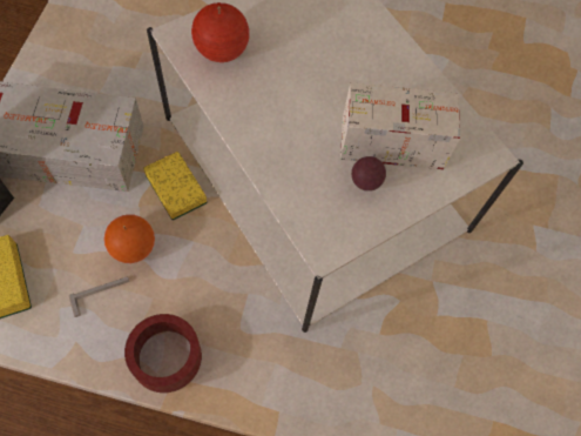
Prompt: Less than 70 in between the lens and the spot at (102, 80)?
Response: yep

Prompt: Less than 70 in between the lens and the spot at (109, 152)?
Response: yep

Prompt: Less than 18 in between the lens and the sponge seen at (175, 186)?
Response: nope

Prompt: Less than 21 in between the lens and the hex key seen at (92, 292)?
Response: nope

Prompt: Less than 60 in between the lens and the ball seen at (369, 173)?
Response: yep

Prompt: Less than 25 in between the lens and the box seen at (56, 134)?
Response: nope

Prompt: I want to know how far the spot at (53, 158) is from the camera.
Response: Looks like 36.5 in.

